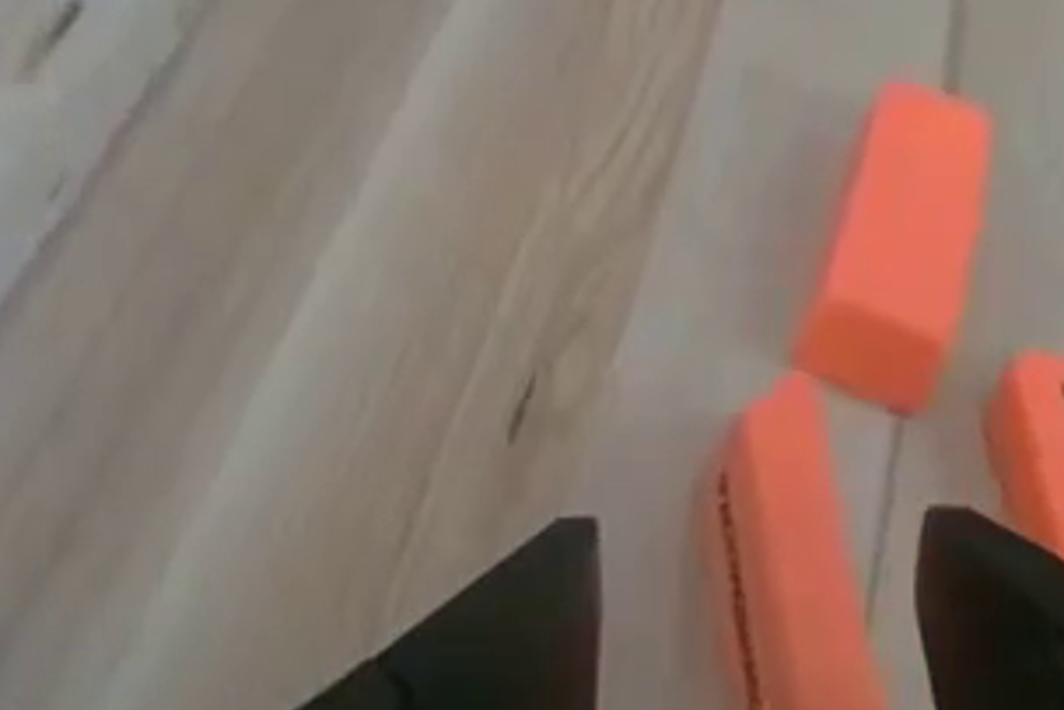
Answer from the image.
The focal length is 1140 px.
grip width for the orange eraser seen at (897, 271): 0.9 inches
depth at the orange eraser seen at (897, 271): 7.0 inches
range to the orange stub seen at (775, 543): 5.5 inches
